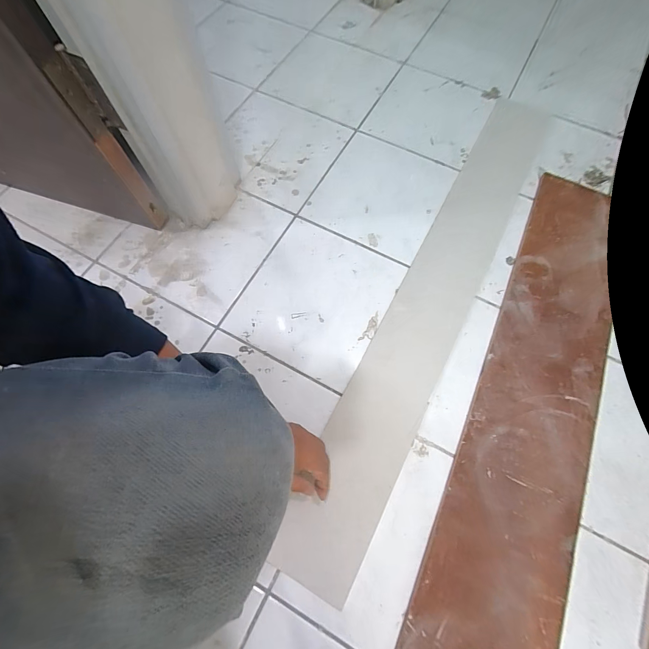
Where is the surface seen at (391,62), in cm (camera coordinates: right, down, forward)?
(19.0, -74.3, 89.4)

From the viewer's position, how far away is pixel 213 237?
2.160 feet

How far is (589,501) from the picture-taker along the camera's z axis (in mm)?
499

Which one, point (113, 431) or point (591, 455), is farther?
point (591, 455)

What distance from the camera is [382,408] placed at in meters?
0.542

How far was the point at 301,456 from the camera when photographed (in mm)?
420

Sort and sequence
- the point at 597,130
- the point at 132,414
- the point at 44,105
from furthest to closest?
the point at 597,130 > the point at 44,105 > the point at 132,414

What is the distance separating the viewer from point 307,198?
701mm

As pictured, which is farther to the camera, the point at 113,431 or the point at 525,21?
the point at 525,21

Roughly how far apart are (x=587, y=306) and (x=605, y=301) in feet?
0.139

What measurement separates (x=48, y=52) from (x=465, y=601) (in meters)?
0.878

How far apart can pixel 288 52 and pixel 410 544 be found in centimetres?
122.5

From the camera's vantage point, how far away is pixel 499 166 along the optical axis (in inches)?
29.63

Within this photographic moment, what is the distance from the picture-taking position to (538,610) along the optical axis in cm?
43.9

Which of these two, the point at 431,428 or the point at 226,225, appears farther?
the point at 226,225

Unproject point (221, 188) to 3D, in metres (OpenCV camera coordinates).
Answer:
(-0.204, -0.271, 0.626)

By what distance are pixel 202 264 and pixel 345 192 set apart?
352 millimetres

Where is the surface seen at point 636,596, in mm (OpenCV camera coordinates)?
(448, 390, 452)

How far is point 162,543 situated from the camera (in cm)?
10.6

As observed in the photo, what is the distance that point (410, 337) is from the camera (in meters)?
0.585

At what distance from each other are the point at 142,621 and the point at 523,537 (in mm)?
560

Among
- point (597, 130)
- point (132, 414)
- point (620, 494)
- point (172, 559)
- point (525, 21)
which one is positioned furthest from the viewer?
point (525, 21)

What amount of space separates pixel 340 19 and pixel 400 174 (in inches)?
24.68
